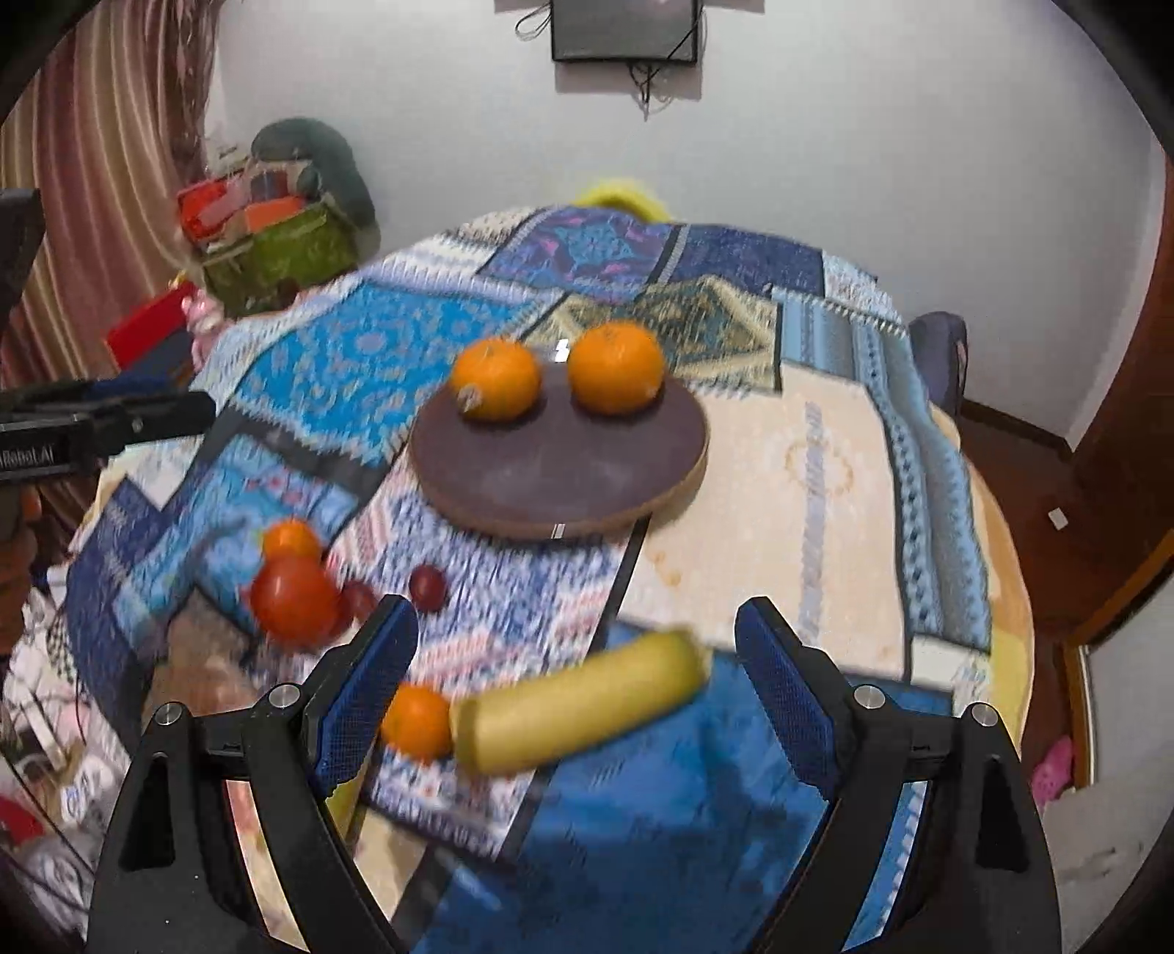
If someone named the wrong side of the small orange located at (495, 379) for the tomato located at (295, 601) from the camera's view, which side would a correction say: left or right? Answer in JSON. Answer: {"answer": "left"}
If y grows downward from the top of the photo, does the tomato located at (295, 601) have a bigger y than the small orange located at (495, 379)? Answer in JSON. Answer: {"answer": "yes"}
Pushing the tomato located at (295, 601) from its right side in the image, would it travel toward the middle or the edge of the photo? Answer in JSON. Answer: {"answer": "the edge"}
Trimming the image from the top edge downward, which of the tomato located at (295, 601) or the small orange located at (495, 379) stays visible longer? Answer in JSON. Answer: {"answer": "the tomato"}
